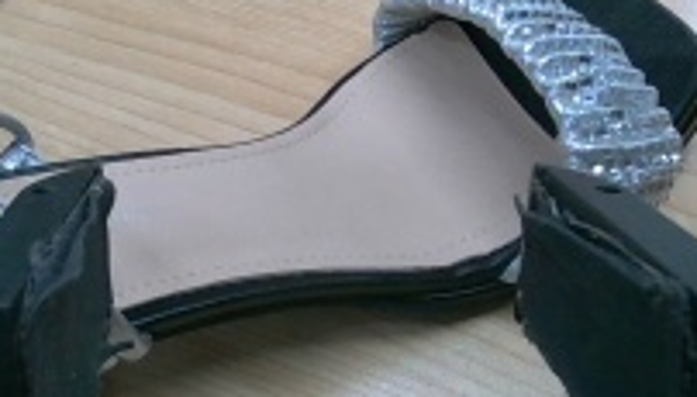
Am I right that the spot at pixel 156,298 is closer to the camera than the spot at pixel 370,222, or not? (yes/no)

yes

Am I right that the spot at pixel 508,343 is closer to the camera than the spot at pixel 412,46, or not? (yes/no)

yes

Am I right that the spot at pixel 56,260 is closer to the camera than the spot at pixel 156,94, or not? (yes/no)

yes

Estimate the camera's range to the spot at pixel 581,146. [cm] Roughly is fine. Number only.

16

